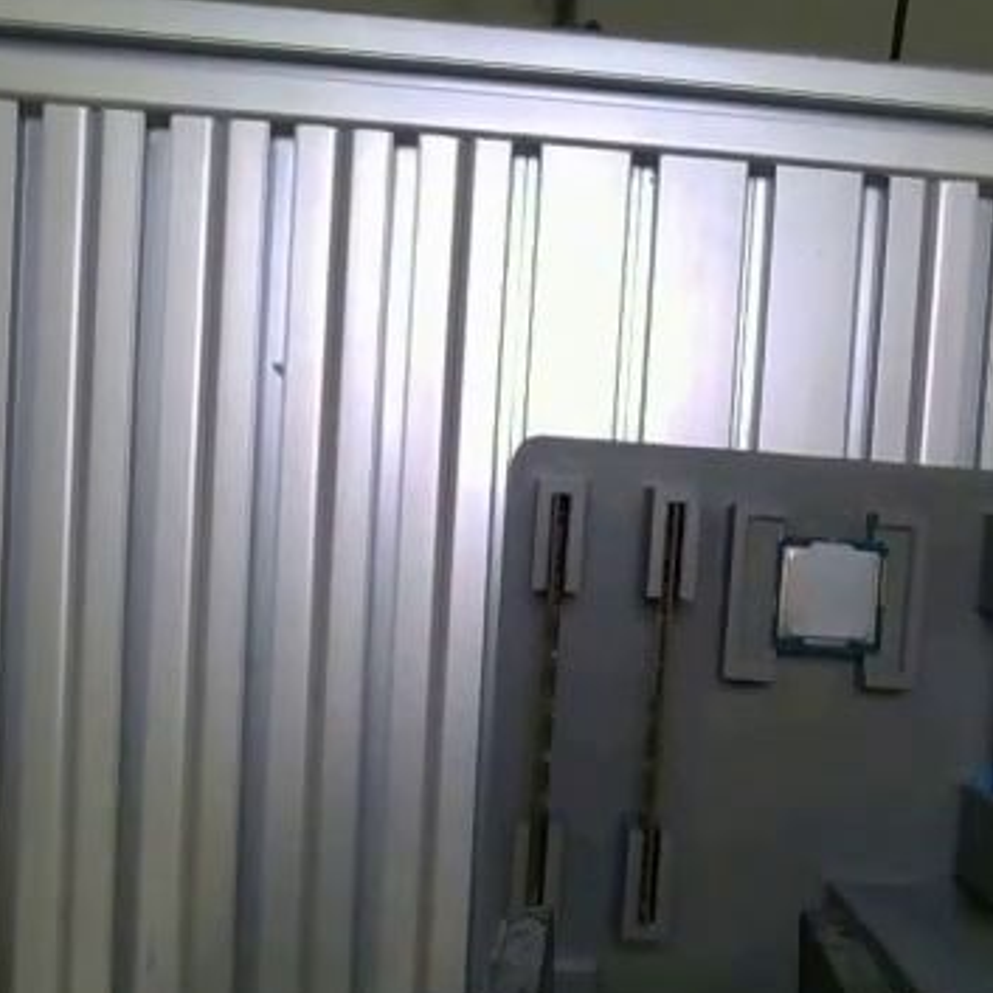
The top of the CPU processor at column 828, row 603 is 2cm above the tabletop.
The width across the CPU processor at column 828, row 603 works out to 3cm.
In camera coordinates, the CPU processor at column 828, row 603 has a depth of 36cm.
